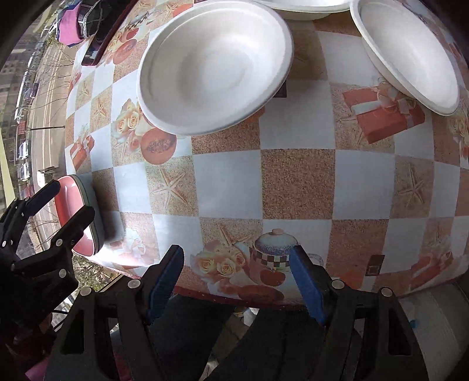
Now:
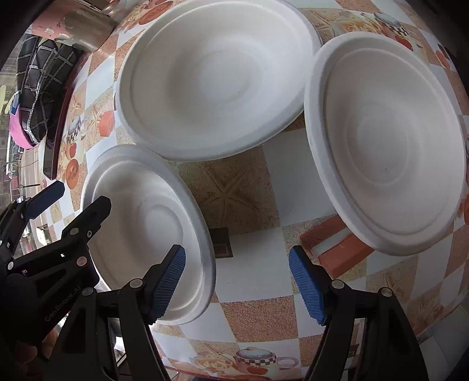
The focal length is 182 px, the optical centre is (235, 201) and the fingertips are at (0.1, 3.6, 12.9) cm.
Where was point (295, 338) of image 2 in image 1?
[329, 218]
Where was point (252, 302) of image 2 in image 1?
[295, 150]
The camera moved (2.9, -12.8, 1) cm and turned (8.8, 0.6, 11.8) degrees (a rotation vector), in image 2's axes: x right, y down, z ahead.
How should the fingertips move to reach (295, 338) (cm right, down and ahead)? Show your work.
In image 1: (329, 218)
Lens distortion: too large to triangulate
Estimated depth: about 15.0 cm
Right of the camera: about 6.7 cm
Down from the camera: about 15.1 cm
Offset = (right, down, depth) - fingertips = (6.7, 15.1, 15.0) - (0.1, 3.6, 12.9) = (6.6, 11.5, 2.1) cm
Would the fingertips close on that exact spot? no
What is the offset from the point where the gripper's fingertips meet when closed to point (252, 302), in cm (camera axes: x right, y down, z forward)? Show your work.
In image 1: (295, 150)
Lens distortion: too large to triangulate
Estimated depth: about 15.4 cm
Right of the camera: about 1.6 cm
Down from the camera: about 9.6 cm
Offset = (right, down, depth) - fingertips = (1.6, 9.6, 15.4) - (0.1, 3.6, 12.9) = (1.5, 6.0, 2.5) cm
Would the fingertips close on that exact spot? no
